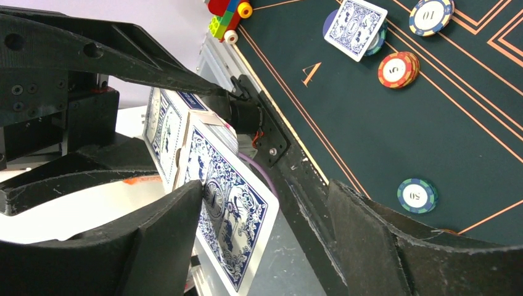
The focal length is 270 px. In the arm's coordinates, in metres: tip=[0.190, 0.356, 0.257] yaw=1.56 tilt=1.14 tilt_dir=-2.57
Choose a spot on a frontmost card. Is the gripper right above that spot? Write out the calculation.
Frontmost card: pixel (240, 206)
Where the gripper would land: (262, 199)
Offset right in the picture ≈ 0.014 m (measured parallel to the ground, though from here the point appears left of the landing spot)
Offset up in the picture ≈ -0.001 m
Picture right, in the arm's axes = (cos(yaw), sin(yaw)) = (cos(1.56), sin(1.56)) = (0.011, 1.000)
Picture up, in the arm's axes = (-sin(yaw), cos(yaw)) = (-1.000, 0.011)
Move = offset right × picture right + offset up × picture up = 0.014 × (0.011, 1.000) + (-0.001) × (-1.000, 0.011) = (0.001, 0.014) m
New position = tip + move = (0.190, 0.356) + (0.001, 0.014) = (0.191, 0.370) m
Length of the move = √(0.001² + 0.014²) = 0.014 m
Lined up (within 0.02 m)? 0.014 < 0.02, so yes
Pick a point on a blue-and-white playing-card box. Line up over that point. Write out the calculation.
Blue-and-white playing-card box: pixel (173, 105)
Where the gripper would land: (262, 199)
Offset right in the picture ≈ -0.056 m
Offset up in the picture ≈ 0.057 m
Picture right, in the arm's axes = (cos(yaw), sin(yaw)) = (cos(1.56), sin(1.56)) = (0.011, 1.000)
Picture up, in the arm's axes = (-sin(yaw), cos(yaw)) = (-1.000, 0.011)
Move = offset right × picture right + offset up × picture up = -0.056 × (0.011, 1.000) + 0.057 × (-1.000, 0.011) = (-0.058, -0.055) m
New position = tip + move = (0.190, 0.356) + (-0.058, -0.055) = (0.132, 0.301) m
Length of the move = √((-0.058)² + (-0.055)²) = 0.080 m
Lined up already (within 0.02 m)? 0.080 ≥ 0.02, so no
